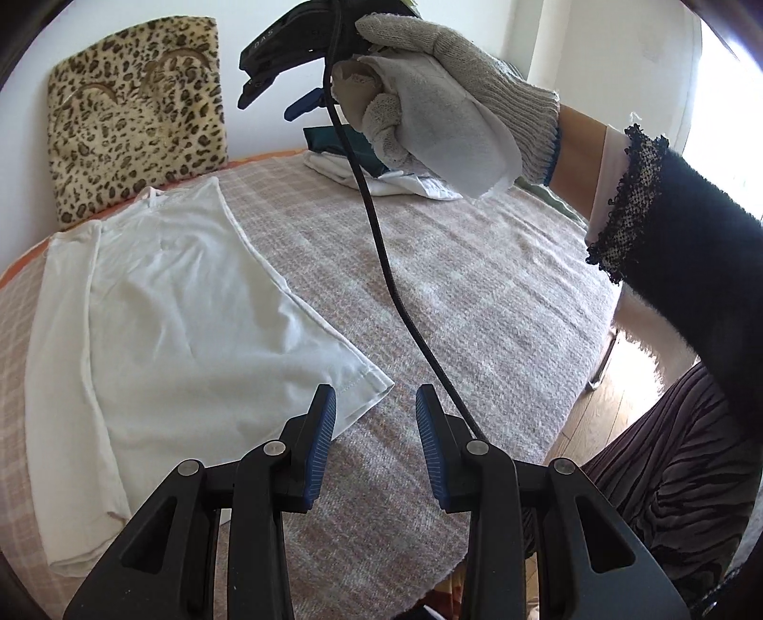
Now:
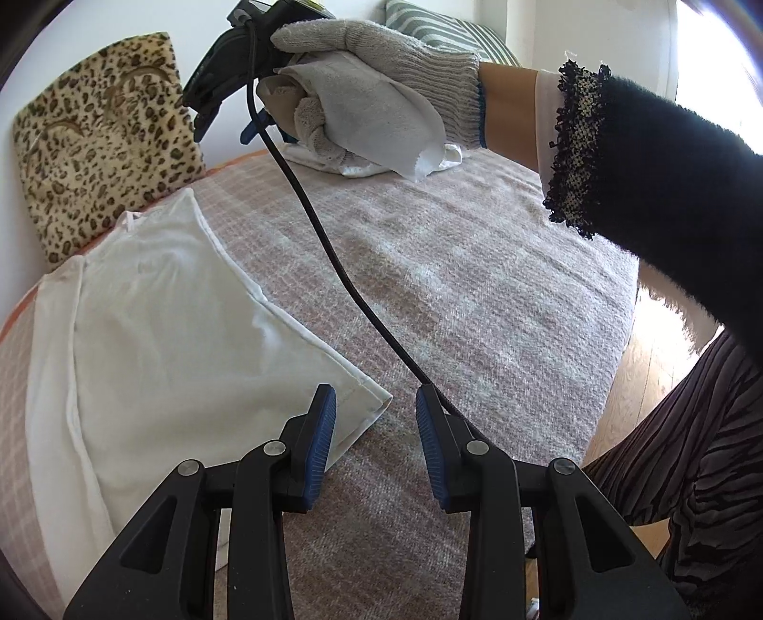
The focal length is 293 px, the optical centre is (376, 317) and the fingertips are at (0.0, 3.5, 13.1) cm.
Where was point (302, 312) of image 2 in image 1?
[320, 307]
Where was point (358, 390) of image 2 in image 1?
[368, 375]
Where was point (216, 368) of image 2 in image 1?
[242, 344]
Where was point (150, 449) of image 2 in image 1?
[167, 409]
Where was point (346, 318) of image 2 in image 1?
[358, 317]
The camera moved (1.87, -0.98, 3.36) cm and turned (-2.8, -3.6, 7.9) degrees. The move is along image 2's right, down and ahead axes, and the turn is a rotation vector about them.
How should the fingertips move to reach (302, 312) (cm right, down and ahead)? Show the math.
Match in image 1: (320, 307)
Lens distortion: small
Corrected for the turn = (320, 307) rotated by (2.8, 3.6, -7.9) degrees = (337, 299)
Parallax in x = 337 − 302 = 35 px
Pixels from centre = 337 − 376 = -39 px
Depth = (focal length × move right − pixels from centre × move ahead) / parallax = (293 × 1.87 − (-39) × 3.36) / 35 = (547.91 − (-131.04)) / 35 = 678.95 / 35 = 19.4 cm
Right of the camera ≈ -5.1 cm
Down from the camera ≈ -0.3 cm
Offset = (right, down, depth) − fingertips = (-5.1, -0.3, 19.4) − (0.0, 3.5, 13.1) = (-5.1, -3.8, 6.3) cm
Between the fingers? no
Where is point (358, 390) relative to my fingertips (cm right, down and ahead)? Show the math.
Match in image 1: (368, 375)
Lens distortion: small
Corrected for the turn = (368, 375) rotated by (2.8, 3.6, -7.9) degrees = (393, 360)
Parallax in x = 393 − 358 = 35 px
Pixels from centre = 393 − 376 = 17 px
Depth = (focal length × move right − pixels from centre × move ahead) / parallax = (293 × 1.87 − 17 × 3.36) / 35 = (547.91 − 57.12) / 35 = 490.79 / 35 = 14.0 cm
Right of the camera = (x − centre x) × depth / focal length = (358 − 376) × 14.0 / 293 = -0.9 cm
Down from the camera = (y − centre y) × depth / focal length = (390 − 317) × 14.0 / 293 = 3.5 cm
Offset = (right, down, depth) − fingertips = (-0.9, 3.5, 14.0) − (0.0, 3.5, 13.1) = (-0.9, 0.0, 0.9) cm
Between the fingers? maybe
